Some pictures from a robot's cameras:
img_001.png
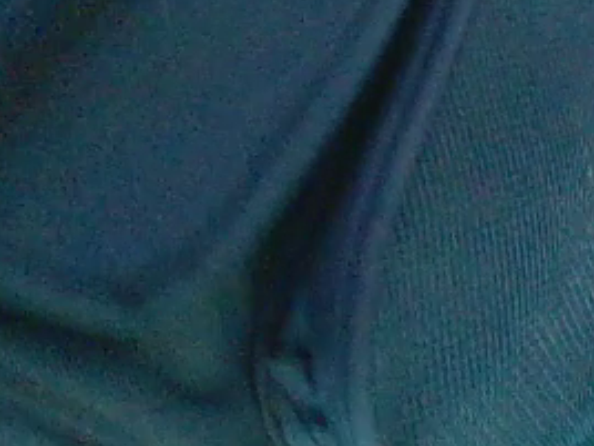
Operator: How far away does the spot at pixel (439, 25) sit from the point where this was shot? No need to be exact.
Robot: 187 mm.
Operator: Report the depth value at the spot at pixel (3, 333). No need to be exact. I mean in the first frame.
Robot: 129 mm.
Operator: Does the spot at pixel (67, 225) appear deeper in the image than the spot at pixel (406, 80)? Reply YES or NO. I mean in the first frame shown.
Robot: NO.
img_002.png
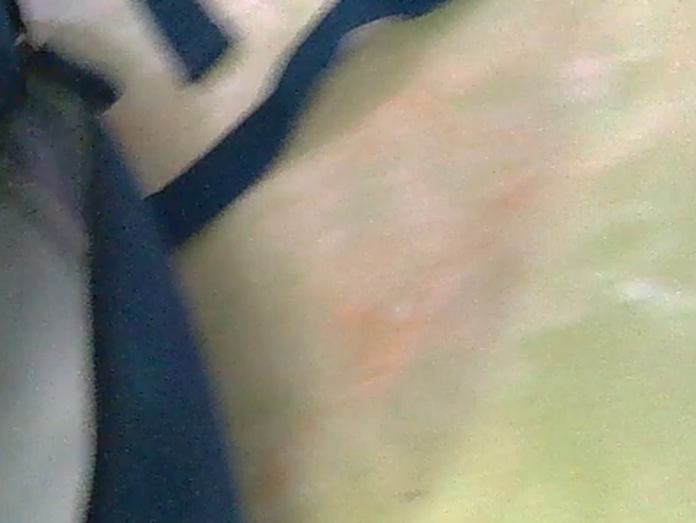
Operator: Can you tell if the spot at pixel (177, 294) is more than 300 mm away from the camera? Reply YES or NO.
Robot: NO.
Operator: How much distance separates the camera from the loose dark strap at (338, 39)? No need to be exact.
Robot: 225 mm.
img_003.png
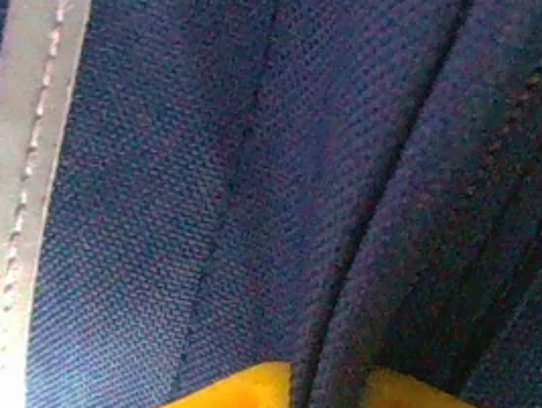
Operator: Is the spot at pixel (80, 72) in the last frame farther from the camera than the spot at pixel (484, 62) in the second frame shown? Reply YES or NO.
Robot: NO.
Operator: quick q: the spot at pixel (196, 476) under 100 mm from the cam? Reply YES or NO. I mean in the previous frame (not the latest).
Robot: NO.
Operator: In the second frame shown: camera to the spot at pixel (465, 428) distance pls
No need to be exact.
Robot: 173 mm.
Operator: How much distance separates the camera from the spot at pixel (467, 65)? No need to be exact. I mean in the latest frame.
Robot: 68 mm.
